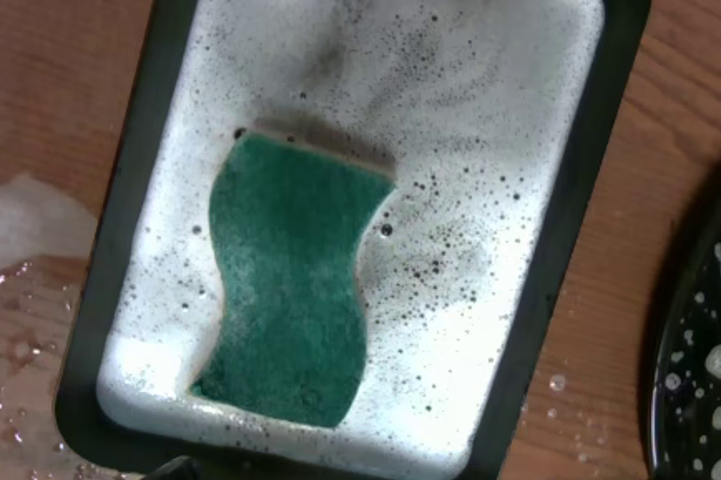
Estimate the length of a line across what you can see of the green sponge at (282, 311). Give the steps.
Real size ≈ 11.1 cm
Edges: (267, 415), (307, 152)
Size in pixels = √((307 − 267)² + (415 − 152)²) = 266 px
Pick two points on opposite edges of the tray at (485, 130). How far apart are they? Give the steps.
Real size ≈ 19.6 cm
Edges: (116, 168), (560, 279)
Size in pixels = √((560 − 116)² + (279 − 168)²) = 458 px
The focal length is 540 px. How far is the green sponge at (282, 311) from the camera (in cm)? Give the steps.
Depth = focal length × real size / size in pixels = 540 × 11.1 / 266 = 22.5 cm
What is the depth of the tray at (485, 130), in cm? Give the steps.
Depth = focal length × real size / size in pixels = 540 × 19.6 / 458 = 23.1 cm
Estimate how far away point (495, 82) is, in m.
0.251
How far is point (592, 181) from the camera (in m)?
0.254
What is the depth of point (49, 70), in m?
0.219
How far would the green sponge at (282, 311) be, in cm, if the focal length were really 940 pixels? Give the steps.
Depth = focal length × real size / size in pixels = 940 × 11.1 / 266 = 39.2 cm
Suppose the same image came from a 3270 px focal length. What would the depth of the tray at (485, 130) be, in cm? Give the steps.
Depth = focal length × real size / size in pixels = 3270 × 19.6 / 458 = 139.9 cm
